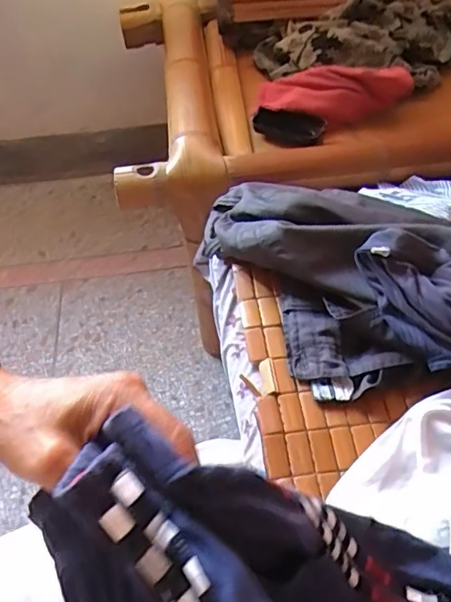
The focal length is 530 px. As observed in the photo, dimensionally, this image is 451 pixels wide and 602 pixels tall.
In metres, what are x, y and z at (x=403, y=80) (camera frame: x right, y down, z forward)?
(0.275, -0.342, 0.818)

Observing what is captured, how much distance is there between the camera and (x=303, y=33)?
36.22 inches

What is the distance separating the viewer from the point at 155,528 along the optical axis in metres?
0.23

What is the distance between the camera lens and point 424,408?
0.51 m

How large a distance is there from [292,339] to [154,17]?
91.9 cm

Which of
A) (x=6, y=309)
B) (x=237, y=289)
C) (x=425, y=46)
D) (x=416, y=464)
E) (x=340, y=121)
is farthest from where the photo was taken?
(x=6, y=309)

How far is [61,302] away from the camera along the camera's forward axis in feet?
3.93

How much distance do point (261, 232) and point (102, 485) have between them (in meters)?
0.40

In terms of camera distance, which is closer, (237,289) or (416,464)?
(416,464)

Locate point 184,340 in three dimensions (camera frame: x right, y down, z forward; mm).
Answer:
(-87, 84, 1133)

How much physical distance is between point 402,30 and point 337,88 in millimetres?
200

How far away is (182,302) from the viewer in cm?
119.5

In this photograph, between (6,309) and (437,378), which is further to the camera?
(6,309)

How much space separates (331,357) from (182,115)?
0.47 m

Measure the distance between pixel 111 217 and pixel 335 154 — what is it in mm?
759

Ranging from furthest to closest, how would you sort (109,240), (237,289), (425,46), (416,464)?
1. (109,240)
2. (425,46)
3. (237,289)
4. (416,464)

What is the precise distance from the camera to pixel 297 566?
12.22 inches

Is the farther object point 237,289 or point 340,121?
point 340,121

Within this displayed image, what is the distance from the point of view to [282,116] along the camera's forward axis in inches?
33.31

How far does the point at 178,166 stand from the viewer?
2.529 ft

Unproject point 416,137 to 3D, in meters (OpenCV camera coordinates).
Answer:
(0.303, -0.260, 0.837)

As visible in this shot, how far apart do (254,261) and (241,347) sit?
100mm

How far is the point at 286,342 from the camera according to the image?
556mm
